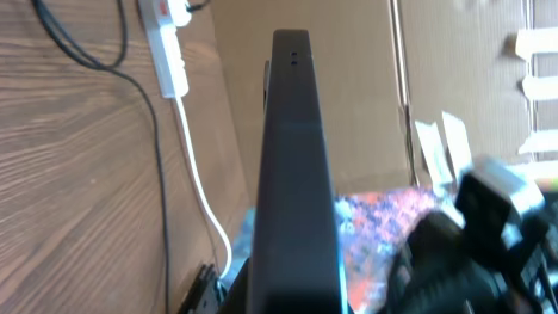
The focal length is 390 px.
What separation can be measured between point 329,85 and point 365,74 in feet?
0.304

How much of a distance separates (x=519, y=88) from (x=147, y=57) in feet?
2.859

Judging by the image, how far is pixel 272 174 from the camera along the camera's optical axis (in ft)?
0.245

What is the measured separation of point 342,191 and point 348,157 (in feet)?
0.320

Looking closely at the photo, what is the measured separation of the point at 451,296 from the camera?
0.245 metres

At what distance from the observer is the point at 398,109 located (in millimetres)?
970

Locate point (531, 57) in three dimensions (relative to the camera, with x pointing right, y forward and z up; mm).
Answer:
(614, 906, 241)

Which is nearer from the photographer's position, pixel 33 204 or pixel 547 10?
pixel 33 204

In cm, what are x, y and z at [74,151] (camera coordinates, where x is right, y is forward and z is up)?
(-19.6, 37.6, 0.6)

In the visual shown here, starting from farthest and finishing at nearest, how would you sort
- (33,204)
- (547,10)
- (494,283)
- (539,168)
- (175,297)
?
(539,168) > (547,10) > (175,297) > (33,204) > (494,283)

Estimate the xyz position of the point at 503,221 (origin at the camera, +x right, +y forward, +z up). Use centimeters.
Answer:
(14.1, 23.8, -4.0)

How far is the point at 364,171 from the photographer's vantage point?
1023mm

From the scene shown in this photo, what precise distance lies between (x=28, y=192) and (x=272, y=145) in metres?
0.308

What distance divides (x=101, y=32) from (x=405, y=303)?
0.422 meters

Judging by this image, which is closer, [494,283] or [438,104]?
[494,283]

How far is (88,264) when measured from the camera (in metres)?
0.376

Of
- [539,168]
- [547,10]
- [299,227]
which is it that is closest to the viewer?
[299,227]

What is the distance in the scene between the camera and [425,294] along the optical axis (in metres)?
0.248

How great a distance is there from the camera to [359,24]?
3.025 ft

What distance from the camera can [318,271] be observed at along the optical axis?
5.9 cm

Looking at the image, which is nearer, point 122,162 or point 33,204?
point 33,204

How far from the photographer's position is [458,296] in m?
0.246

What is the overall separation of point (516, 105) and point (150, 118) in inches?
34.46
